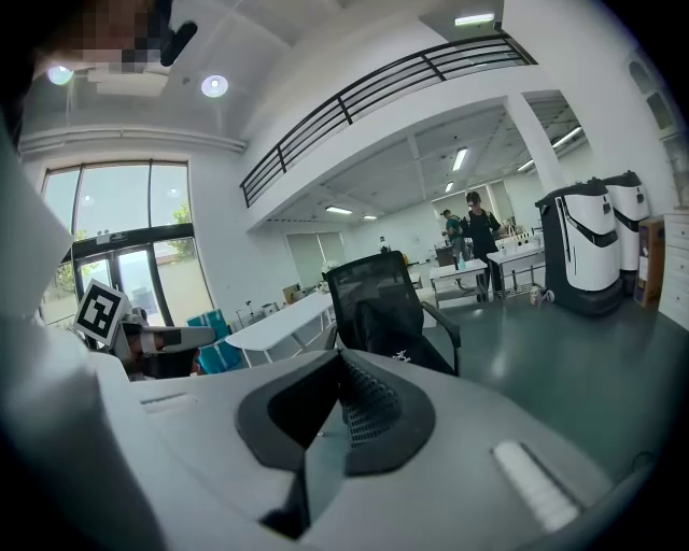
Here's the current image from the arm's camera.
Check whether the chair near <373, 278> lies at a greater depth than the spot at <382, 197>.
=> no
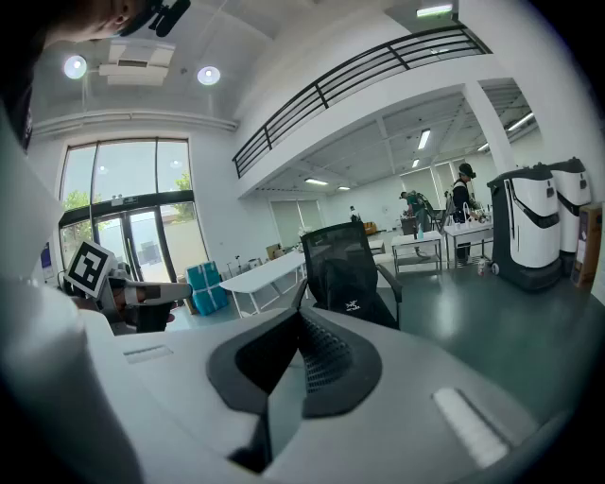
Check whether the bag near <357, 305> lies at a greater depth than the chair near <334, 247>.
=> no
